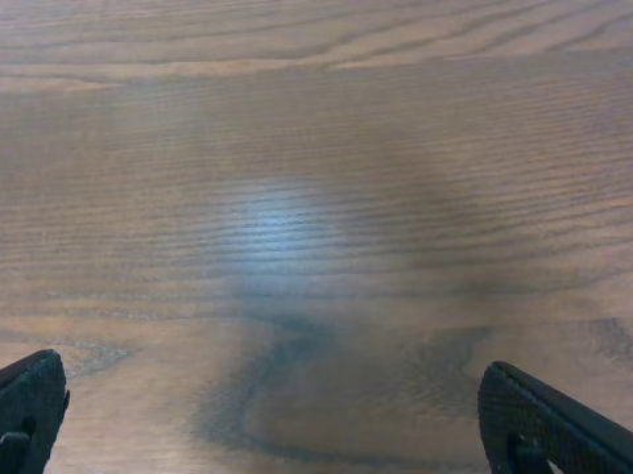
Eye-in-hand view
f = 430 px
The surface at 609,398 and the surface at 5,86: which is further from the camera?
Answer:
surface at 5,86
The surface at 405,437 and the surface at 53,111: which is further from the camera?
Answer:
surface at 53,111
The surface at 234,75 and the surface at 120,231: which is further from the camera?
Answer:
surface at 234,75
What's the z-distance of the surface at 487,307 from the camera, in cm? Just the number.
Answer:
20.5
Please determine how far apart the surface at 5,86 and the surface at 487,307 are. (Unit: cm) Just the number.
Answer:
33.0
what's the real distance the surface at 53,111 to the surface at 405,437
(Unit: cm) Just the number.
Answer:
27.7
